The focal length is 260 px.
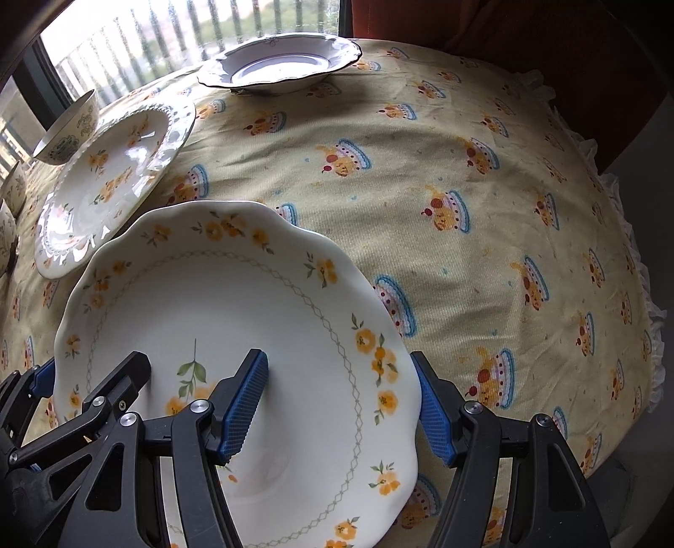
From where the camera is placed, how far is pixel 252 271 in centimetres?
12.7

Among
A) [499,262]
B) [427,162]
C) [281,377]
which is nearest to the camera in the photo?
[281,377]

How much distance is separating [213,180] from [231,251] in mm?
78

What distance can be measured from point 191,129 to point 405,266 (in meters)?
0.180

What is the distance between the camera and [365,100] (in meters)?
0.199

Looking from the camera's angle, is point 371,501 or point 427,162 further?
point 427,162

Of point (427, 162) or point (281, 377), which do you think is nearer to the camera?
point (281, 377)

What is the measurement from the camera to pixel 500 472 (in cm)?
10.8

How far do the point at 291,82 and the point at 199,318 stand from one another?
0.213m

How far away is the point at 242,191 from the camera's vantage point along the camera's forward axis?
0.527 feet

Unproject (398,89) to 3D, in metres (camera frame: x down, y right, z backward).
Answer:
(-0.209, 0.067, -0.208)

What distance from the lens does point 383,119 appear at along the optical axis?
18.5 cm

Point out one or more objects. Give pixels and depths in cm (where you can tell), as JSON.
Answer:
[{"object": "larger scalloped flowered plate", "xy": [109, 185]}, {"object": "yellow tablecloth", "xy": [485, 210], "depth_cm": 16.2}, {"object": "patterned bowl", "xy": [69, 135]}, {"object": "purple-rimmed dish", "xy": [280, 63]}]

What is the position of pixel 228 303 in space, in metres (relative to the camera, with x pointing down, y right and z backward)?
(0.007, -0.056, -0.129)

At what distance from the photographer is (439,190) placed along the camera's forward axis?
0.166 meters

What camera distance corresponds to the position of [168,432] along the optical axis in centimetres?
6.2

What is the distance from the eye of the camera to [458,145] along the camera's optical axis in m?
0.177

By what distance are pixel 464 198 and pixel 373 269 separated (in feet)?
0.306
